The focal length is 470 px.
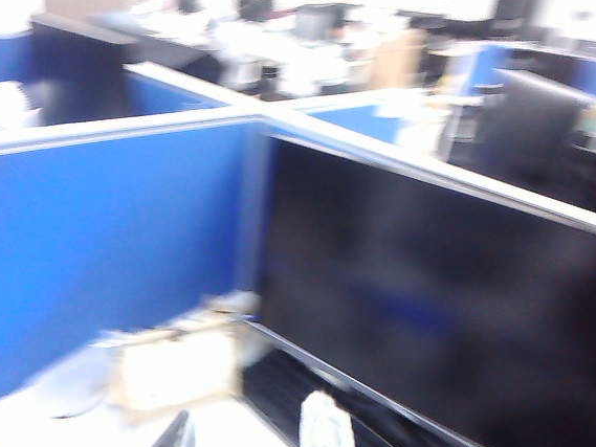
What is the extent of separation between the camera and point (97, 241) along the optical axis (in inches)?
33.65

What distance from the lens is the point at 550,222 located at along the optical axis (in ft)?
1.69

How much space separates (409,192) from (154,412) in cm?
57.7

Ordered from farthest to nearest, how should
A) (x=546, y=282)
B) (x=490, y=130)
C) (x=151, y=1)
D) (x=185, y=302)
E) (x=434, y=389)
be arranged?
(x=151, y=1), (x=490, y=130), (x=185, y=302), (x=434, y=389), (x=546, y=282)

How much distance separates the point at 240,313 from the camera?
87.6cm

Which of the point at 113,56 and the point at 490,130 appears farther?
the point at 490,130

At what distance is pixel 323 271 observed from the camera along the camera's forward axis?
71.6 centimetres

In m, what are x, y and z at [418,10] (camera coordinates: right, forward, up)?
(0.933, 3.748, 1.648)

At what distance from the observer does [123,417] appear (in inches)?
32.25

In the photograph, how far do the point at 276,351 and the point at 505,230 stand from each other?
21.43 inches

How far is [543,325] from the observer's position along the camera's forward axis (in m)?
0.55

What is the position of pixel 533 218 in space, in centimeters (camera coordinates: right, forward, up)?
(25.6, 52.2, 0.6)

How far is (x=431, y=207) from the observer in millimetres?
585

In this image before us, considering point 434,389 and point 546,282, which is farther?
point 434,389

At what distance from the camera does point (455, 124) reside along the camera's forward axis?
6.031ft

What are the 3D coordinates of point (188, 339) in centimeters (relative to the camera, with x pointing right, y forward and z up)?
(-19.1, 82.4, -20.2)

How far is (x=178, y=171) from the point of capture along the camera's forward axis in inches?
36.58

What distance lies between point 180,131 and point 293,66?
182.5 centimetres

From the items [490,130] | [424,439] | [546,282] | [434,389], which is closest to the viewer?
[546,282]

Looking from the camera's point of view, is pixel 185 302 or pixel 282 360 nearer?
pixel 282 360

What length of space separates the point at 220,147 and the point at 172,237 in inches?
8.32

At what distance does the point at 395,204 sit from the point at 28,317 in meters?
0.64

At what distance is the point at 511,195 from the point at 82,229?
676mm
